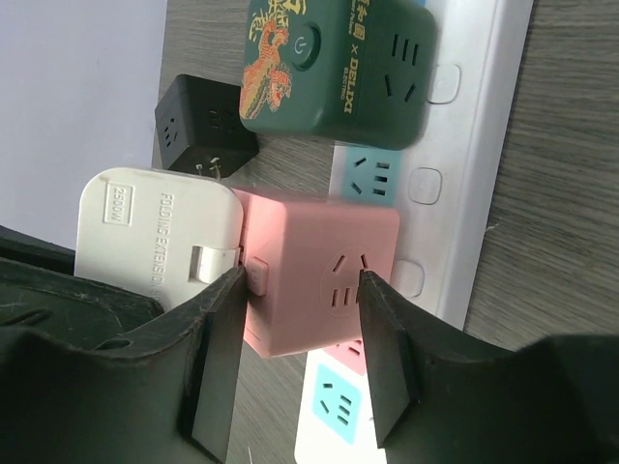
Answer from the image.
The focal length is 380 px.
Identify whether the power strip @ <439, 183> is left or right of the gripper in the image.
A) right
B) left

A

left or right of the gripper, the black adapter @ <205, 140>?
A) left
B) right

A

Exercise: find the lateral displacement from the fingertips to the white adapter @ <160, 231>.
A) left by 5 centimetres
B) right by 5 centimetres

A

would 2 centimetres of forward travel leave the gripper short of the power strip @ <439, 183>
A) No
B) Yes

B

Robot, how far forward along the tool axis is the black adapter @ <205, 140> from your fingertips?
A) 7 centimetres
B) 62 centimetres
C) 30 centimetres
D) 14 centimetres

D

